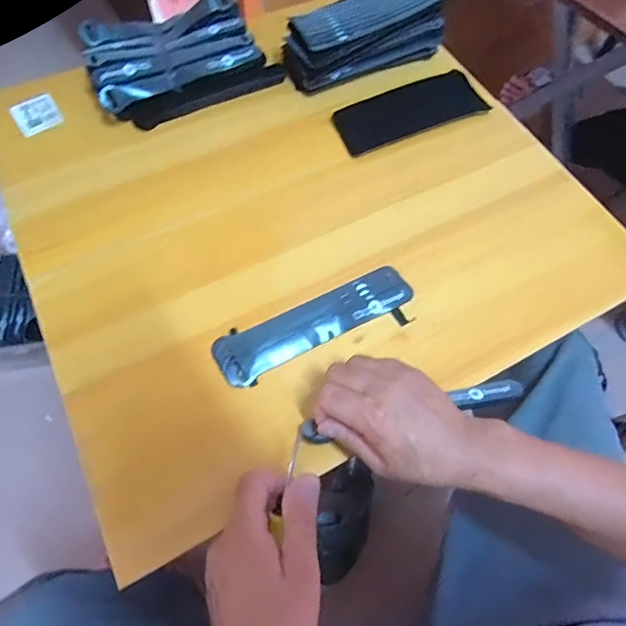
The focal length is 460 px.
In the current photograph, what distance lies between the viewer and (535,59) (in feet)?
4.640

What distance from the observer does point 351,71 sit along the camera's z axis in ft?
1.905

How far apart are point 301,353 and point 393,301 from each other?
10.8 centimetres

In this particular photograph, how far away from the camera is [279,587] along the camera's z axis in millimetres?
291

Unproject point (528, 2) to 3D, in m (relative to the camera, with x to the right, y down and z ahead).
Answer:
(0.607, -0.876, 1.270)

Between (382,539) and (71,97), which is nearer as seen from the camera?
(71,97)

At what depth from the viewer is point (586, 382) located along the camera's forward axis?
54.1 cm

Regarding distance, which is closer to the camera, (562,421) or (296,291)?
(296,291)

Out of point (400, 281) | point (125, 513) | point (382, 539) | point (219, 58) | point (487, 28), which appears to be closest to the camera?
point (125, 513)

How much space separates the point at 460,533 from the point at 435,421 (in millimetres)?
218

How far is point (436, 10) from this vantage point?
56.5 cm

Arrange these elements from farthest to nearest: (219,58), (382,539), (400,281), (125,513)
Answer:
(382,539), (219,58), (400,281), (125,513)

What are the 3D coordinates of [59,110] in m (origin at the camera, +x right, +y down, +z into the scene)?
(-0.313, -0.250, 0.563)

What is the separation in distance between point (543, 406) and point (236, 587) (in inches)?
16.57

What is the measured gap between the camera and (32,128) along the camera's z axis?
55.1 cm

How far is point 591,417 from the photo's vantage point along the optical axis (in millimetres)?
544

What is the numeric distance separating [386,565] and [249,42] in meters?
0.824

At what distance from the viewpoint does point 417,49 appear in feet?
1.975

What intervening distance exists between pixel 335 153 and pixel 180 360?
300 millimetres

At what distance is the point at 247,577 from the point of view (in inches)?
11.74

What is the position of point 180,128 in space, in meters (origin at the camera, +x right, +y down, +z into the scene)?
(-0.164, -0.228, 0.563)

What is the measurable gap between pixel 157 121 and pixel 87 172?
0.351 feet
